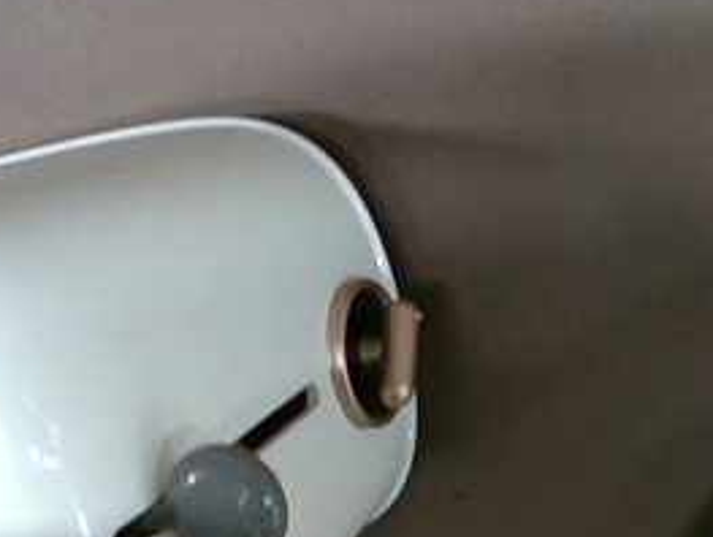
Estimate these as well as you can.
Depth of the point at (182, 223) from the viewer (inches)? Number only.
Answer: 9.3
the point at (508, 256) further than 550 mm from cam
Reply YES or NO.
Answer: NO
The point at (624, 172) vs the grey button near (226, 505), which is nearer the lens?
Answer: grey button near (226, 505)
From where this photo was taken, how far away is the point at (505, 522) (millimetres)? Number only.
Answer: 323
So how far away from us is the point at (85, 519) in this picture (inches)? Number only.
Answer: 7.1
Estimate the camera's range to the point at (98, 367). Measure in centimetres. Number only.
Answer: 19.2
